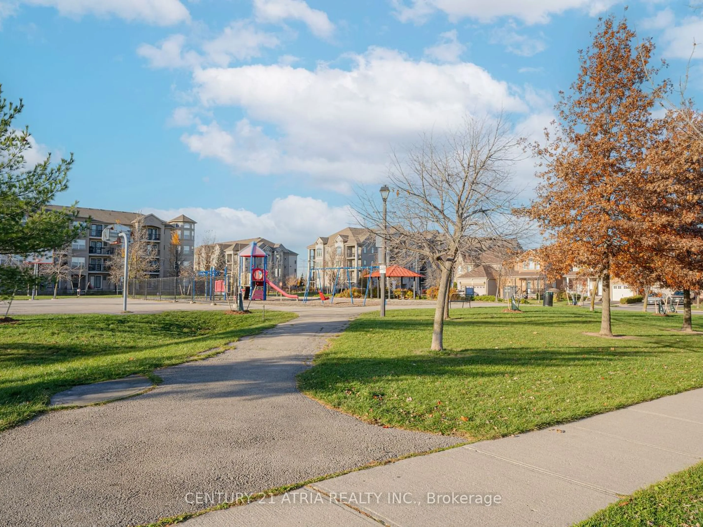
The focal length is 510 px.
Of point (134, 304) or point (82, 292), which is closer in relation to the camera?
point (134, 304)

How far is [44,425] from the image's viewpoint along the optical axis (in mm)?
5563

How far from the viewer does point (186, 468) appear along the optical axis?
14.5 feet

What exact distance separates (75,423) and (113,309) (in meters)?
23.0

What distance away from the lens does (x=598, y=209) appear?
16.1 m

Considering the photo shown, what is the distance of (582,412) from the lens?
6.65 metres

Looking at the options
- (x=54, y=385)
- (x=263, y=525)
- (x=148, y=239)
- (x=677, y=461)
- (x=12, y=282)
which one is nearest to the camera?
(x=263, y=525)

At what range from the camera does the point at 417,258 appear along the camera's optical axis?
15.7 metres

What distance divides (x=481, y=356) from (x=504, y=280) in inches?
1812

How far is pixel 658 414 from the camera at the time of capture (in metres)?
6.86

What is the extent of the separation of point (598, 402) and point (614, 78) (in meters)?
13.9

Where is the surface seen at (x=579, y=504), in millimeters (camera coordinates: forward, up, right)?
(3890, -1814, 1715)

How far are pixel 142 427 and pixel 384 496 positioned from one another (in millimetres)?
2982

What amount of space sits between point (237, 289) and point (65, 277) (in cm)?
3285

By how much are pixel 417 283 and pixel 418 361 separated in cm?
6589

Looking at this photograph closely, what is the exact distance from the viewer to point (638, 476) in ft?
14.9

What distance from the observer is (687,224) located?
55.5ft

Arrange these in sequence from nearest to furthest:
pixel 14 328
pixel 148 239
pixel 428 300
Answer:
pixel 14 328
pixel 428 300
pixel 148 239

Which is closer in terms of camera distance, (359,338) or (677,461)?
(677,461)

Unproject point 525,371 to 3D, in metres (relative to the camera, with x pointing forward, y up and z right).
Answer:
(9.63, -2.01, 3.23)

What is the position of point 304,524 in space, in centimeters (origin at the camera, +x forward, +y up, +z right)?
(345, -175, -31)

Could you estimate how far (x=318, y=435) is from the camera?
5479 mm
